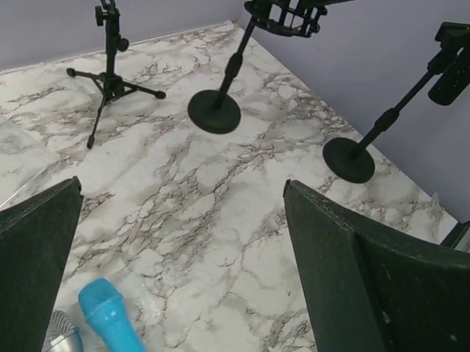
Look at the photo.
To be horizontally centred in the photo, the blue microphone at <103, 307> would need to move right.
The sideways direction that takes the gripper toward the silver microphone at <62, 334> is left.
